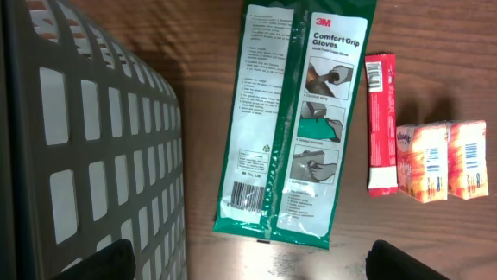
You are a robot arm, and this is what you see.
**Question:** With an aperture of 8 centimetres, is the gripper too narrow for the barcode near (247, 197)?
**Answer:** Nope

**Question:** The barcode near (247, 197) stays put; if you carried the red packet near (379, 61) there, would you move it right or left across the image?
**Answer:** Left

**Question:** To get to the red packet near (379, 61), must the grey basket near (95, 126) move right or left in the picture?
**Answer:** Right

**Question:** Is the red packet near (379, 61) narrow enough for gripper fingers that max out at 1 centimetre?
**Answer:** Nope

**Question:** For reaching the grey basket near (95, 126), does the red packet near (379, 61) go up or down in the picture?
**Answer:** Down

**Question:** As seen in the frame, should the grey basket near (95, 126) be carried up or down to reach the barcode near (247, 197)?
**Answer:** Down

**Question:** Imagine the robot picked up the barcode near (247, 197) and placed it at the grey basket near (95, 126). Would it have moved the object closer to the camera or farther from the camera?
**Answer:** Closer

